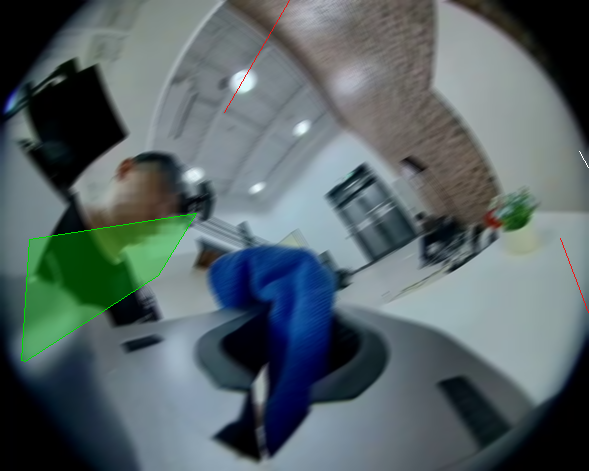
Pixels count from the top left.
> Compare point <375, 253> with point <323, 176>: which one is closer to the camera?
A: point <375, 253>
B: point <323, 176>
A
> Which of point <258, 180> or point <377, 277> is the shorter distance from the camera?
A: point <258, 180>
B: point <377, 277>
B
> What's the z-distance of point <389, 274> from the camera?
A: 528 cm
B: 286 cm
B
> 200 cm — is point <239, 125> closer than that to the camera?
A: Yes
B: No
B
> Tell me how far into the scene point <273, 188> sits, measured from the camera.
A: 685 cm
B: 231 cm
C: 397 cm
A
